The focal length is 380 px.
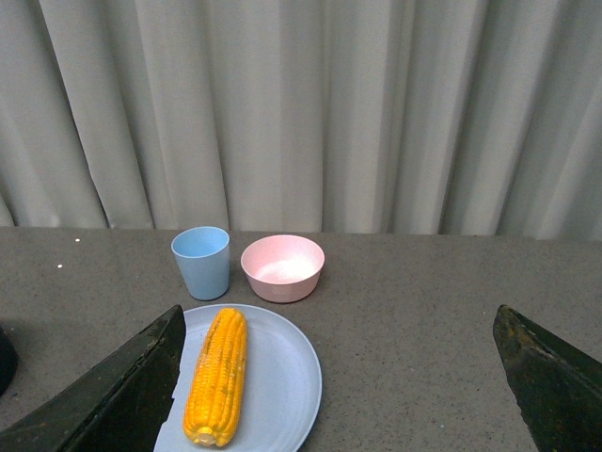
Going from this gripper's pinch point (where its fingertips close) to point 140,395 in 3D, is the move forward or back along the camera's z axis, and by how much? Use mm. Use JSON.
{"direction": "back", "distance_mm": 26}

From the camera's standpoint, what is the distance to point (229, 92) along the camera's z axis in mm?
576

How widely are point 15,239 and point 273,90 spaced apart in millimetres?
542

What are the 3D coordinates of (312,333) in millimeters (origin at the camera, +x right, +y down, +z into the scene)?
(14, 130, 472)

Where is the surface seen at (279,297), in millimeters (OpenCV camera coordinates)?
(-30, 91, 513)

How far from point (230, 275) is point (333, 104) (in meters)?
0.31

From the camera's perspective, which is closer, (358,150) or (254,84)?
(254,84)

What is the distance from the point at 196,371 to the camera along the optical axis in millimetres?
370

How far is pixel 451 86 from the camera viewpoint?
55.7 cm

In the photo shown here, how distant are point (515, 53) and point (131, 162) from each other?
2.043ft

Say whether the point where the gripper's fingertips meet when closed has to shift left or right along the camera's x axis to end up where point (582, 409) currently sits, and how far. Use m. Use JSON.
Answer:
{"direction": "right", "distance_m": 0.045}

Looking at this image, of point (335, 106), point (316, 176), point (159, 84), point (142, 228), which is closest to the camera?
point (159, 84)

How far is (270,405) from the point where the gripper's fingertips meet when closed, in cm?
31.9

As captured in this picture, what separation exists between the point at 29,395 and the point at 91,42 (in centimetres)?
46.1

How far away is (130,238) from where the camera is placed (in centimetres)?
67.2

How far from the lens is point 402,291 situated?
0.54m

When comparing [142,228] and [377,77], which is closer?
[377,77]

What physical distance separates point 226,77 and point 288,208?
23.4 centimetres

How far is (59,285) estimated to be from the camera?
0.56m

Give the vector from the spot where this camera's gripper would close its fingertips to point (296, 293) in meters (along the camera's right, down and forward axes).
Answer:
(-0.014, 0.063, 0.411)

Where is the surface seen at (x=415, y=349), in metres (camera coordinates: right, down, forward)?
(0.136, 0.143, 0.447)

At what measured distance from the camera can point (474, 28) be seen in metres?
0.52

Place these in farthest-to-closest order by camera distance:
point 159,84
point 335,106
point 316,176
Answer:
1. point 316,176
2. point 335,106
3. point 159,84

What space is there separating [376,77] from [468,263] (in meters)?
0.32

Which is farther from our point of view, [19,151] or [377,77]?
[19,151]

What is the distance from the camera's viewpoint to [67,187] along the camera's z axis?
657 millimetres

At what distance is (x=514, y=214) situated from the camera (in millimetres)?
685
